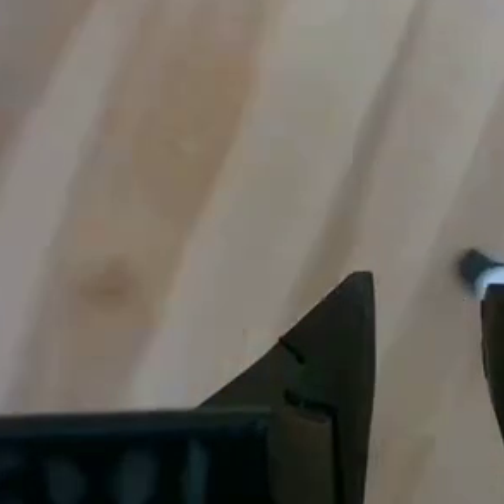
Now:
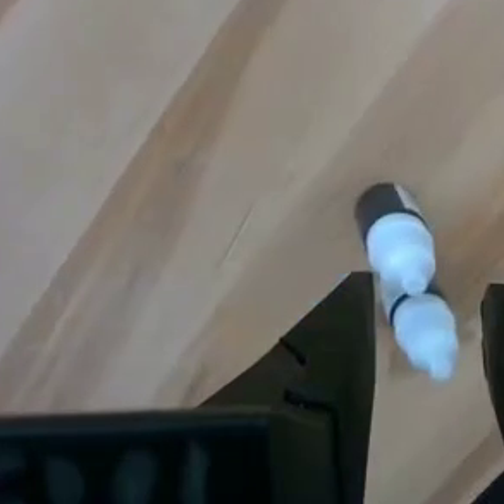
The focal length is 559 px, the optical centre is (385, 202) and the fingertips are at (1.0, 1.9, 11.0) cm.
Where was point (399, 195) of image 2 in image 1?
[484, 255]
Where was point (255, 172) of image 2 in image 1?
[383, 267]
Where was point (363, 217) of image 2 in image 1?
[466, 277]
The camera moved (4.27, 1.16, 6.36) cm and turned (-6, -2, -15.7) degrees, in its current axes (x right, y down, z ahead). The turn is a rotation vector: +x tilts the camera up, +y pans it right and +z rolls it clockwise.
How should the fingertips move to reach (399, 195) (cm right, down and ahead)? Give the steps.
Match in image 1: (484, 255)
Lens distortion: small
Corrected for the turn = (484, 255) rotated by (6, 2, 15.7) degrees = (493, 225)
Parallax in x = 493 - 399 = 94 px
Pixels from centre = 493 - 385 = 108 px
Depth = (focal length * move right - pixels from centre * move ahead) / parallax = (559 * 4.27 - 108 * 6.36) / 94 = (2386.93 - 686.88) / 94 = 1700.05 / 94 = 18.1 cm
Right of the camera = (x - centre x) * depth / focal length = (399 - 385) * 18.1 / 559 = 0.5 cm
Down from the camera = (y - centre y) * depth / focal length = (195 - 202) * 18.1 / 559 = -0.2 cm
From the fingertips = (right, down, depth) - fingertips = (0.5, -0.2, 18.1) - (1.0, 1.9, 11.0) = (-0.5, -2.1, 7.1) cm
Between the fingers? no
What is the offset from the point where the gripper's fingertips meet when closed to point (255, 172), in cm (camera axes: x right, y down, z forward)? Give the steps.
Match in image 1: (383, 267)
Lens distortion: small
Corrected for the turn = (383, 267) rotated by (6, 2, 15.7) degrees = (393, 209)
Parallax in x = 393 - 255 = 138 px
Pixels from centre = 393 - 385 = 8 px
Depth = (focal length * move right - pixels from centre * move ahead) / parallax = (559 * 4.27 - 8 * 6.36) / 138 = (2386.93 - 50.88) / 138 = 2336.05 / 138 = 16.9 cm
Right of the camera = (x - centre x) * depth / focal length = (255 - 385) * 16.9 / 559 = -3.9 cm
Down from the camera = (y - centre y) * depth / focal length = (172 - 202) * 16.9 / 559 = -0.9 cm
From the fingertips = (right, down, depth) - fingertips = (-3.9, -0.9, 16.9) - (1.0, 1.9, 11.0) = (-4.9, -2.8, 5.9) cm
Between the fingers? no
